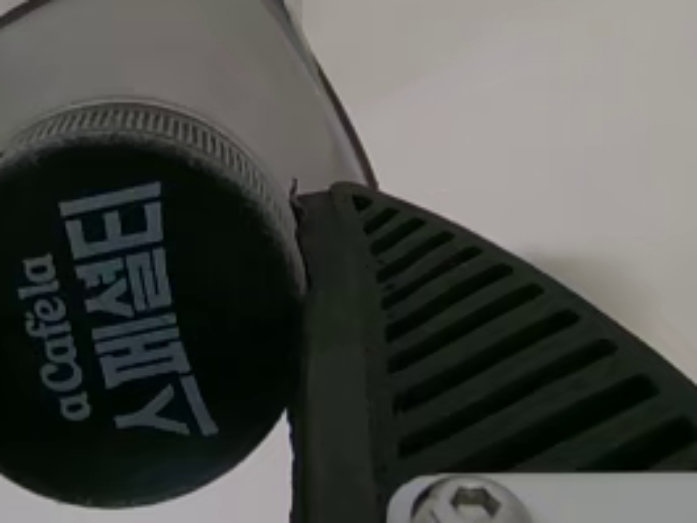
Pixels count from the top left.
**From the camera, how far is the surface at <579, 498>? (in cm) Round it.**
7cm

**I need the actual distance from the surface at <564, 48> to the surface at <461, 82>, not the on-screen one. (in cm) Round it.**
3cm

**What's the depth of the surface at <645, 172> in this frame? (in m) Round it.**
0.30m

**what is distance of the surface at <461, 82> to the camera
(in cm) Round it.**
28cm

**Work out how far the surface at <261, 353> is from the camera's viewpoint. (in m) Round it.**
0.10m

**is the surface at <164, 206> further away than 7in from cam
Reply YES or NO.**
NO

